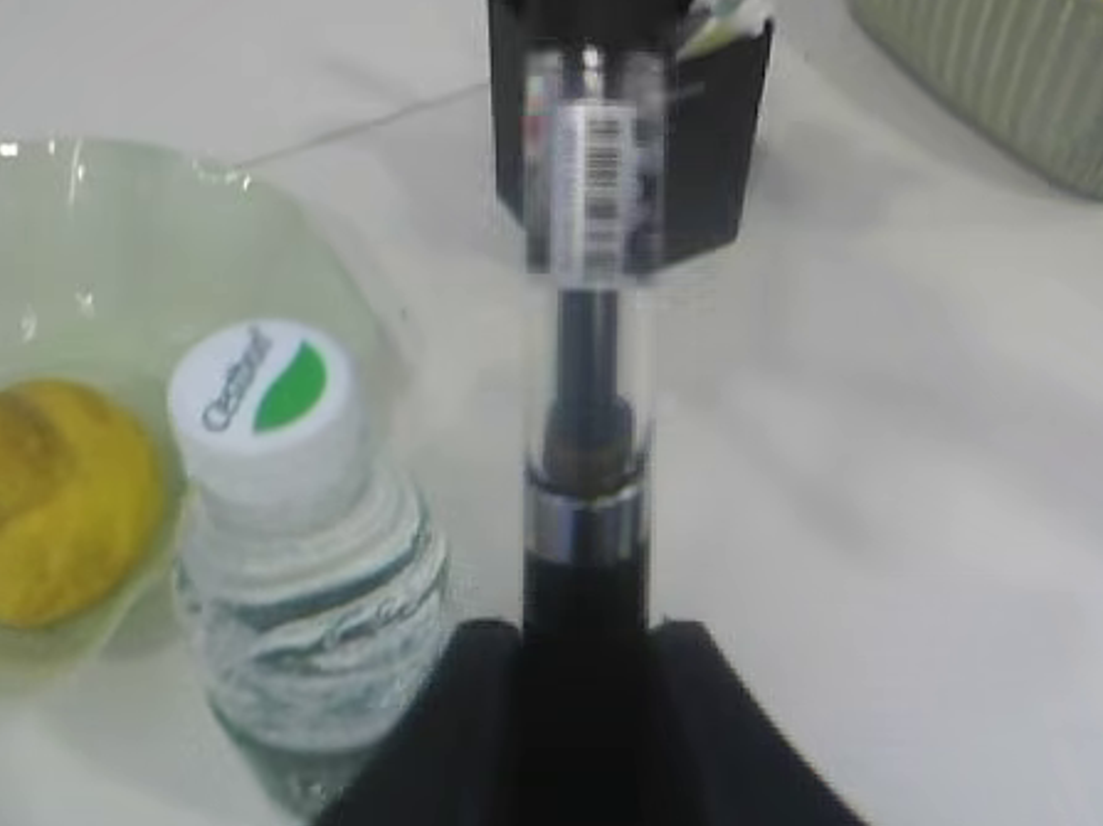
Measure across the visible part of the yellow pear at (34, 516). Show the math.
True size ≈ 7.0 cm
Opposite edges: (2, 393), (61, 620)
Size in pixels = √((61 - 2)² + (620 - 393)²) = 235 px
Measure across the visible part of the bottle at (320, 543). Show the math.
True size ≈ 5.4 cm
Opposite edges: (177, 615), (418, 495)
Size in pixels = √((418 - 177)² + (615 - 495)²) = 269 px
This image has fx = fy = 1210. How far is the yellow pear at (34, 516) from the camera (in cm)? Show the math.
Distance = focal length · true size / size in pixels = 1210 · 7.0 / 235 = 36.0 cm
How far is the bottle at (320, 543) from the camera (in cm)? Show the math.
Distance = focal length · true size / size in pixels = 1210 · 5.4 / 269 = 24.3 cm
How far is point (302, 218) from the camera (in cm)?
41.7
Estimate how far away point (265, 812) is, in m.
0.341
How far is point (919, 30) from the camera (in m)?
0.526
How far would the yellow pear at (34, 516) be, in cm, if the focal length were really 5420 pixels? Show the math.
Distance = focal length · true size / size in pixels = 5420 · 7.0 / 235 = 161.4 cm
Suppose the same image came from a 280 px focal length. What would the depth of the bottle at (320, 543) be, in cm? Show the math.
Distance = focal length · true size / size in pixels = 280 · 5.4 / 269 = 5.6 cm
